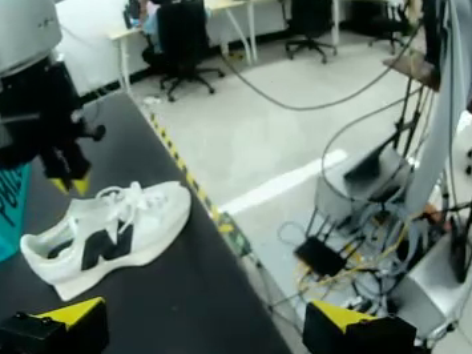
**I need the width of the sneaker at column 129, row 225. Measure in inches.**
about 4.5 in

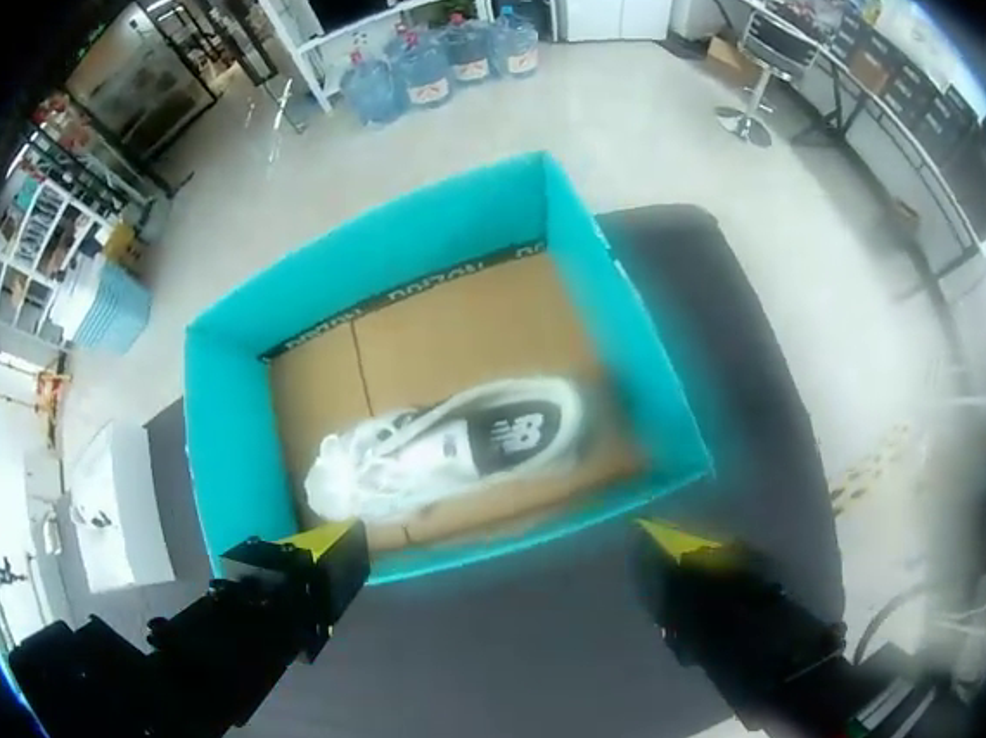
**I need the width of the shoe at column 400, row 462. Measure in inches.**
about 2.8 in

